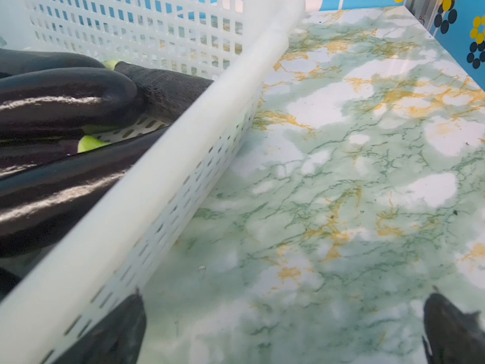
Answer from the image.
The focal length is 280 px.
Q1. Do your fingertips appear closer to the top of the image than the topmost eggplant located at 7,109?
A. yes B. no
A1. B. no

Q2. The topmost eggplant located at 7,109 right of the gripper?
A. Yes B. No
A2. B. No

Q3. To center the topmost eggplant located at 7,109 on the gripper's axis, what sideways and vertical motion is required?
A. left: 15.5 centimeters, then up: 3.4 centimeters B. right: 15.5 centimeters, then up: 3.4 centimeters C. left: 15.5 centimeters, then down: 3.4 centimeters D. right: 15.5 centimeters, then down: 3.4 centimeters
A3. A. left: 15.5 centimeters, then up: 3.4 centimeters

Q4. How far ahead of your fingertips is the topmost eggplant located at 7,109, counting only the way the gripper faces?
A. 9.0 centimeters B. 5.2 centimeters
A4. A. 9.0 centimeters

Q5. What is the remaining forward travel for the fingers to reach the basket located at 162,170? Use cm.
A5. 1.0 centimeters

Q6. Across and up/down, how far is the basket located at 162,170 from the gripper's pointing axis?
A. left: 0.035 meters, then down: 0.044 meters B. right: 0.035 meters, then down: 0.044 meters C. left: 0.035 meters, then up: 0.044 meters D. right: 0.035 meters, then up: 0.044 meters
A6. C. left: 0.035 meters, then up: 0.044 meters

